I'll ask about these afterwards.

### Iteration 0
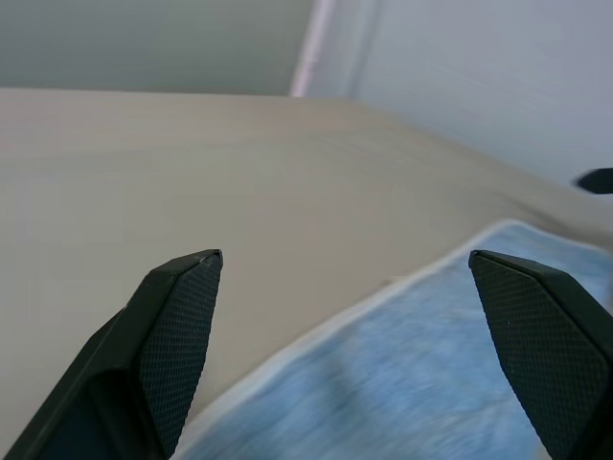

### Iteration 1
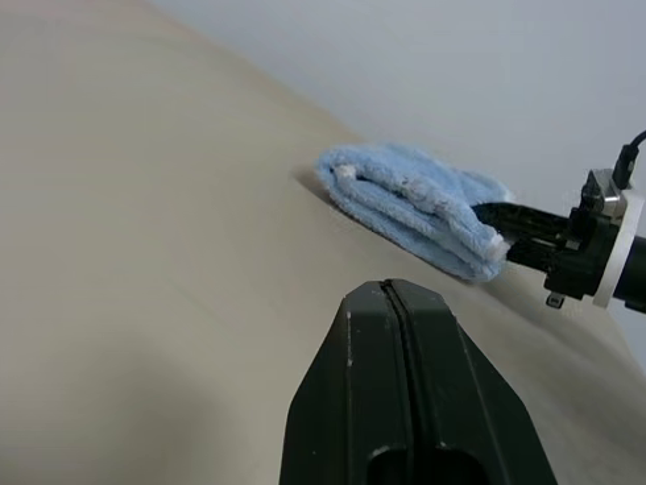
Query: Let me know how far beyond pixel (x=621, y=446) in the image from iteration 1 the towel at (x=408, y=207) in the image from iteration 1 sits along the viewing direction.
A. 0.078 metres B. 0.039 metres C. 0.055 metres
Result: A
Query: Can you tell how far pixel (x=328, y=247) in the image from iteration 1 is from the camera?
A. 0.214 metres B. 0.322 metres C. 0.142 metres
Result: B
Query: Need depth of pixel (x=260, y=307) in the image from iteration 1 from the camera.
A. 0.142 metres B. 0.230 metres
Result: B
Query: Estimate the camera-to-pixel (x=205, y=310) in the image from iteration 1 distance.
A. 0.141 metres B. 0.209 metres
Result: B
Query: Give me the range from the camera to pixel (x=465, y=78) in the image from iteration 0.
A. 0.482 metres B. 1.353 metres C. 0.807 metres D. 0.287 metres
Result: C
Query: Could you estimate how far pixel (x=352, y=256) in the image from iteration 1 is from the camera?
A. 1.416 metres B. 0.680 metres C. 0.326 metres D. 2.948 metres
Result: C
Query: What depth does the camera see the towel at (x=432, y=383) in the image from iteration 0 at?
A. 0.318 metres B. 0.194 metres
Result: B
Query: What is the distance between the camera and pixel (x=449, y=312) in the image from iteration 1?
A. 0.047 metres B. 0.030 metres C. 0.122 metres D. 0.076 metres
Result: D
